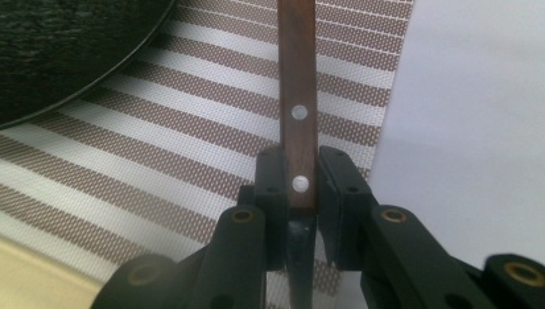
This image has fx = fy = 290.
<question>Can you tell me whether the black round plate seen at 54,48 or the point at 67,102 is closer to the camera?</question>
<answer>The closer one is the point at 67,102.</answer>
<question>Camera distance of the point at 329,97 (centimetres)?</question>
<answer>Estimated at 14.8 cm.</answer>
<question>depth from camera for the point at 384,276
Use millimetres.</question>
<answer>62 mm.</answer>
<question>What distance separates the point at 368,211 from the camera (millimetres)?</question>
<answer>Estimated at 71 mm.</answer>
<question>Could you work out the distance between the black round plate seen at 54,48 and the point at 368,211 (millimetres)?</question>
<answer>That's roughly 194 mm.</answer>
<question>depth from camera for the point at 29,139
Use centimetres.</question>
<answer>I'd estimate 15.5 cm.</answer>
